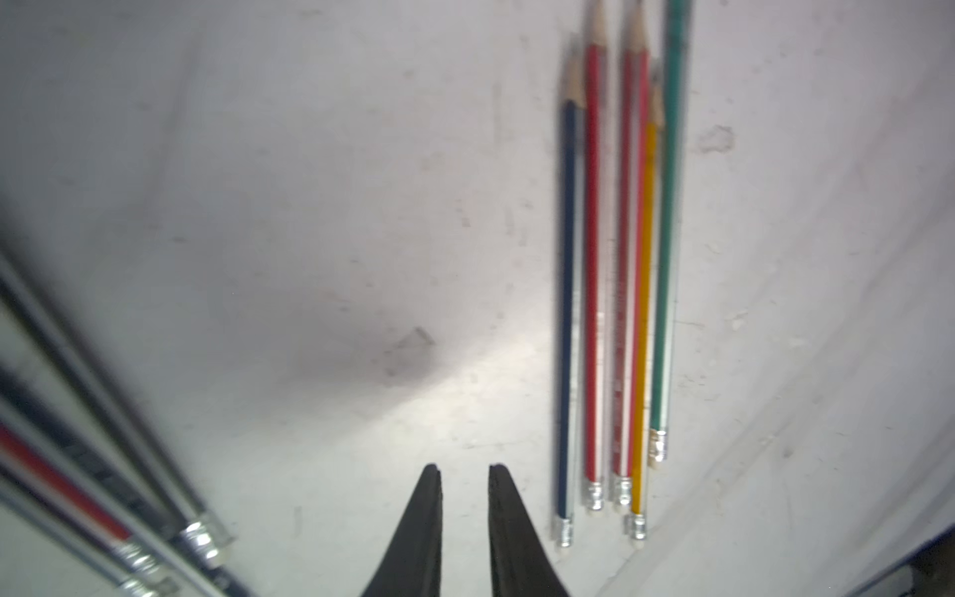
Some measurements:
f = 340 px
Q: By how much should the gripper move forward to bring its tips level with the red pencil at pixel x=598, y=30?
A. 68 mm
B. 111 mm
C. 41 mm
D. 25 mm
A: A.
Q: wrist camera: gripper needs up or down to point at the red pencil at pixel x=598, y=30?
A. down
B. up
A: B.
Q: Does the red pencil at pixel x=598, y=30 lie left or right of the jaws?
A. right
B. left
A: A.
